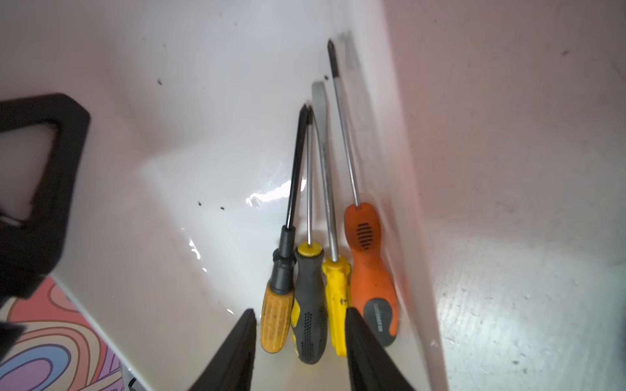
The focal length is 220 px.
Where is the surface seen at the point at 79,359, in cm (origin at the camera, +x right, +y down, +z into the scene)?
(-48.6, 33.2, 47.2)

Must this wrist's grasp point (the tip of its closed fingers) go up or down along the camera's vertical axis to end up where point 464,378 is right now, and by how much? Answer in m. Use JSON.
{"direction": "down", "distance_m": 0.056}

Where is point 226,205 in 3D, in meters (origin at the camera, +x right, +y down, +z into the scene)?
(-0.053, 0.007, 0.150)

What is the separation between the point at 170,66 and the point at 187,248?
10.9 centimetres

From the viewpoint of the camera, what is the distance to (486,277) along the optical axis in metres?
0.123

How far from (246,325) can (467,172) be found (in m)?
0.131

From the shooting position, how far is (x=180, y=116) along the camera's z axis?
0.132m

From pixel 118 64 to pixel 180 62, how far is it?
0.034 m

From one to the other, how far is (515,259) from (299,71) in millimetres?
148

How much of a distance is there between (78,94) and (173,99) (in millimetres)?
43

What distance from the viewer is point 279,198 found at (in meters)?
0.144

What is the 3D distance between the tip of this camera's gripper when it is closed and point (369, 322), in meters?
0.051

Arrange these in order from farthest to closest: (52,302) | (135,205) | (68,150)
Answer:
1. (52,302)
2. (135,205)
3. (68,150)

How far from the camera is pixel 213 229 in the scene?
0.512ft

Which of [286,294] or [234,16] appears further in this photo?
[286,294]

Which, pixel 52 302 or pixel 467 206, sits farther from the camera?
pixel 52 302

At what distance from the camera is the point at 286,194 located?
14.2cm

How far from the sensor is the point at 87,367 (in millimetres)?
482

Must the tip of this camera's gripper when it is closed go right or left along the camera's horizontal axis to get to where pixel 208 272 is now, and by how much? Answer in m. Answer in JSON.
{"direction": "left", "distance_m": 0.072}

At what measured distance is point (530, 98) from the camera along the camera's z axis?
0.105 meters

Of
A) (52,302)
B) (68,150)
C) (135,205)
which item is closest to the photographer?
(68,150)

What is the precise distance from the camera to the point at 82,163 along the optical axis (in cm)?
11.6

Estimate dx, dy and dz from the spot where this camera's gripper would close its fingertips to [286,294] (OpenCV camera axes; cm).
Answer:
(-1.3, 1.1, 5.1)

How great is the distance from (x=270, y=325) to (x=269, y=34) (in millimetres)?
165

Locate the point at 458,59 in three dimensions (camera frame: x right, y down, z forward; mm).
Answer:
(82, -67, 117)

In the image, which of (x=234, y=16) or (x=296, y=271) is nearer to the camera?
(x=234, y=16)

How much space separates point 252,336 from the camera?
0.075 metres
